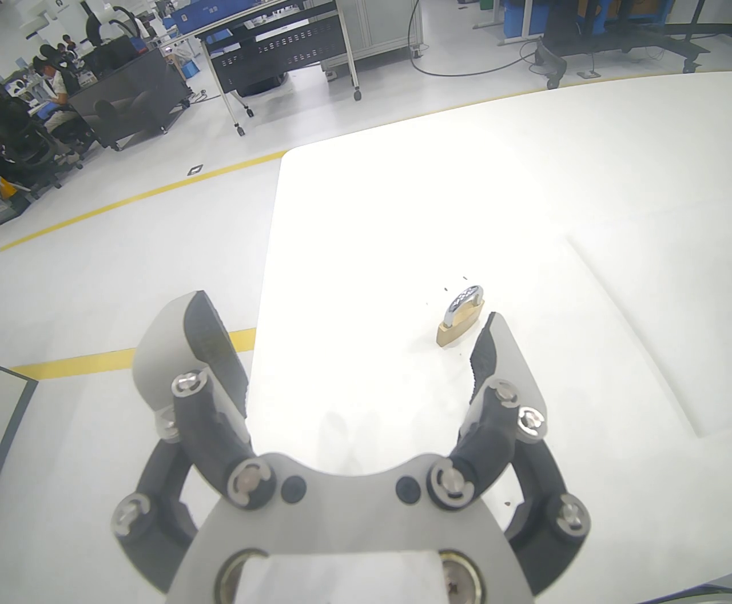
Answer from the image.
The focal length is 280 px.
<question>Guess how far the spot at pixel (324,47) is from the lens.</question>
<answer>7 feet</answer>
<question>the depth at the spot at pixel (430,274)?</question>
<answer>1 foot</answer>
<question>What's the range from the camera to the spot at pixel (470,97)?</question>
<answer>6 feet</answer>
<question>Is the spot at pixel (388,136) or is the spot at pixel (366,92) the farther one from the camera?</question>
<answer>The spot at pixel (366,92)</answer>
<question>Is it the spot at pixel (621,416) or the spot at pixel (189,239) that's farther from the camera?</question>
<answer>The spot at pixel (189,239)</answer>
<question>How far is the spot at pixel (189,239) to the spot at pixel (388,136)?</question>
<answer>5 feet</answer>
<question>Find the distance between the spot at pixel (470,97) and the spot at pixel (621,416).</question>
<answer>8 feet</answer>
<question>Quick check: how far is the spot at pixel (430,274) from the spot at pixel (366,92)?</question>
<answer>9 feet</answer>
